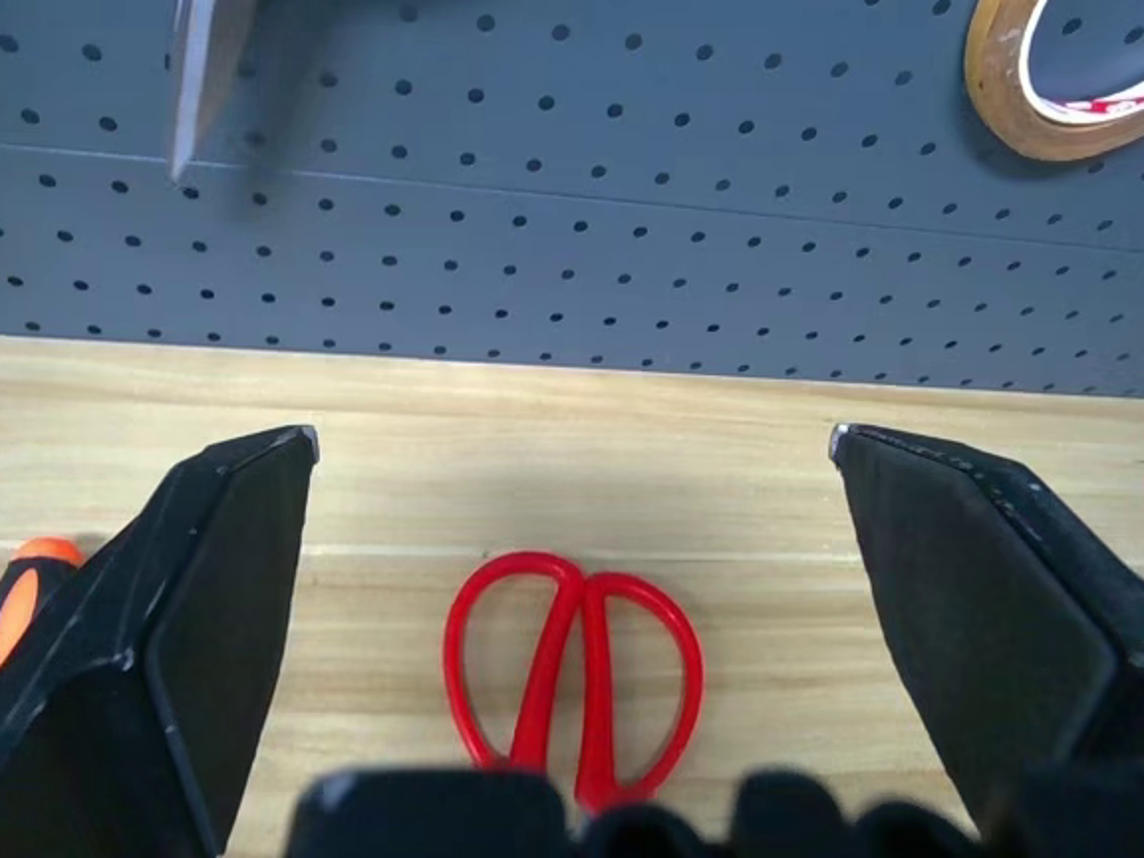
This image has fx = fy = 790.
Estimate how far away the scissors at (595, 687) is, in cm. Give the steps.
Actual span ~ 8.5 cm
Edge pixels: (448, 624), (692, 729)
Apparent span = sqrt((692 - 448)**2 + (729 - 624)**2) = 266 px
Depth = focal length * actual span / apparent span = 790 * 8.5 / 266 = 25.2 cm
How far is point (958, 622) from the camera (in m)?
0.08
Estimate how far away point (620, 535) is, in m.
0.30
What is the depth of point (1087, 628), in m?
0.06
